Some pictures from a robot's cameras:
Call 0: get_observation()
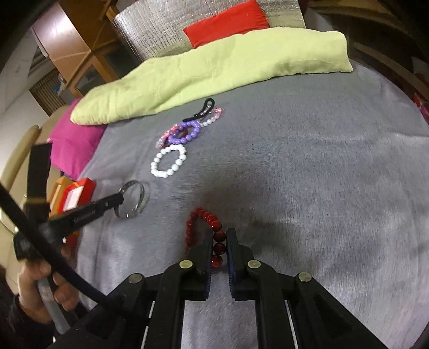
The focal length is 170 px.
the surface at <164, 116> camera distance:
36 cm.
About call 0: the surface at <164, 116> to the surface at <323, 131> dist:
34 cm.
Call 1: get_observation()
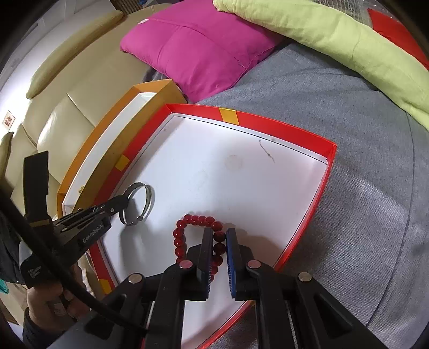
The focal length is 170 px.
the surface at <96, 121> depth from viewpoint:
34 cm.
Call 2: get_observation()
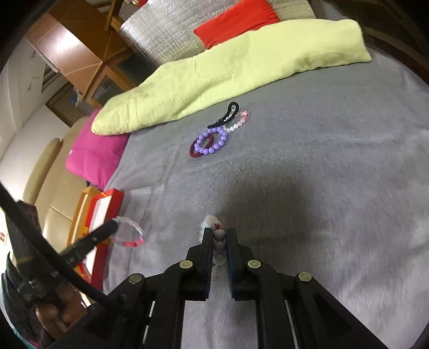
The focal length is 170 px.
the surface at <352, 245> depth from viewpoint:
10 cm.
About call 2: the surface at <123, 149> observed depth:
56 cm.
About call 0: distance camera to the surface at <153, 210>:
21 cm.
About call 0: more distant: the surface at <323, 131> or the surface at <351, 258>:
The surface at <323, 131>.
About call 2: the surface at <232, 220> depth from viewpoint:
18 cm.
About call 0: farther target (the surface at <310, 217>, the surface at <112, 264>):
The surface at <112, 264>.
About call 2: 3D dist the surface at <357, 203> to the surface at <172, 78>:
47 cm.
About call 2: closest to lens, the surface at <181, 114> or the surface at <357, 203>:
The surface at <357, 203>.
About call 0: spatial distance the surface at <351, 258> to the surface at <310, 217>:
6 cm.
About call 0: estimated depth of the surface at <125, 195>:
25 cm.
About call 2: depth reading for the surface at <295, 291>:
6 cm.
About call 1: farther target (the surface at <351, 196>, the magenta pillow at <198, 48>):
The magenta pillow at <198, 48>.
